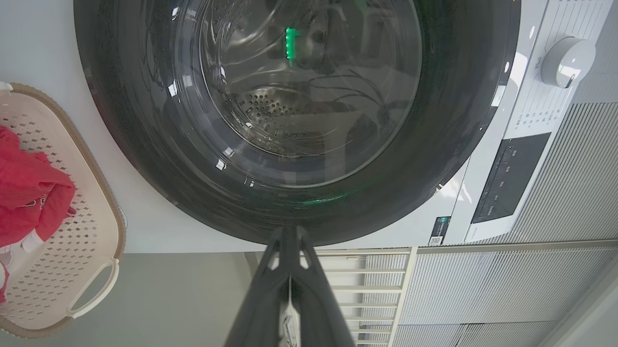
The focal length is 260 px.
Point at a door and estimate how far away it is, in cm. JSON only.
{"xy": [157, 164], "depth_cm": 37.7}
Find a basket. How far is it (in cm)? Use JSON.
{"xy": [98, 239], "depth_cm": 47.5}
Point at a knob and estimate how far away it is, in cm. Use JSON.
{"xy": [567, 60], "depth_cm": 32.8}
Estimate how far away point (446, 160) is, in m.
0.36
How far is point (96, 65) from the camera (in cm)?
30.5
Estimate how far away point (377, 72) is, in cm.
33.8
